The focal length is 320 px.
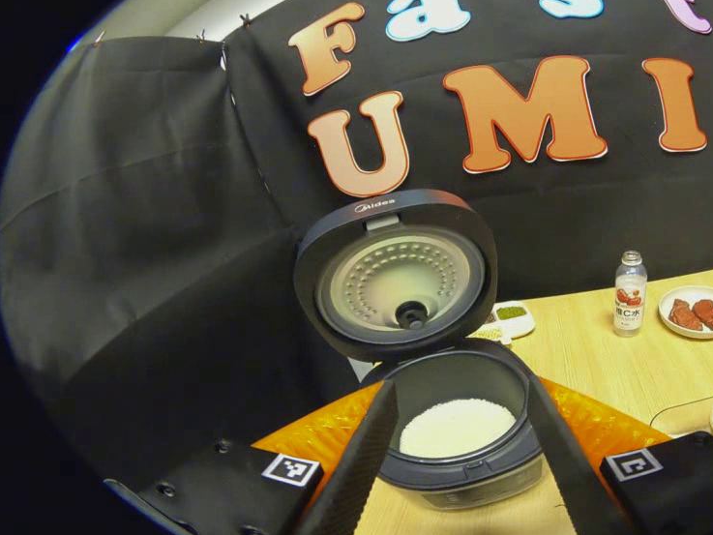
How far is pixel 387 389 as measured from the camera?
141mm

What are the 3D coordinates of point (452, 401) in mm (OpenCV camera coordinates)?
(136, 241, 429)

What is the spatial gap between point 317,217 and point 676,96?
1110 mm

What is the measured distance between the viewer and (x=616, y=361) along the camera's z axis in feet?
1.242

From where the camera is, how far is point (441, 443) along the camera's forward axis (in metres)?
0.359

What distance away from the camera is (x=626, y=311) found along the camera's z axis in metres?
0.398

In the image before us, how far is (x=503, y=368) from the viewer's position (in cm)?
33.5

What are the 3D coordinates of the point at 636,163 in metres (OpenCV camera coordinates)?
(0.574, -0.257, 0.420)

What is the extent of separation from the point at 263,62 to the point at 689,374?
4.877 ft

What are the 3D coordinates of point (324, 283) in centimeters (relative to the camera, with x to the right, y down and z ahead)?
(-3.5, 2.0, 33.5)

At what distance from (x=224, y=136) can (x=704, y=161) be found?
4.437 feet

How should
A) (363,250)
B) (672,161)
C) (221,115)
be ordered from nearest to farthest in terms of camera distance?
(363,250) → (672,161) → (221,115)

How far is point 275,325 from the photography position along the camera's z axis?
3.175 ft

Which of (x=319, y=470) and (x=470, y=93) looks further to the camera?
(x=470, y=93)

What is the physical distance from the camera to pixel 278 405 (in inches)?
34.97

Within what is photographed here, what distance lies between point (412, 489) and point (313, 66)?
109.0cm

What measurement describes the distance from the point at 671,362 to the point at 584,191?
0.462 m

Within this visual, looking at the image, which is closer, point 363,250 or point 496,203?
point 363,250

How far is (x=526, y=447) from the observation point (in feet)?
0.658

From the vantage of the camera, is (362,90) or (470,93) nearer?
(470,93)

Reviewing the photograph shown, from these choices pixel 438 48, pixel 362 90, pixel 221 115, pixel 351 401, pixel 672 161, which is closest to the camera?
pixel 351 401

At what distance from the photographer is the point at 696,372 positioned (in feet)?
0.778

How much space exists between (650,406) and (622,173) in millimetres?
547
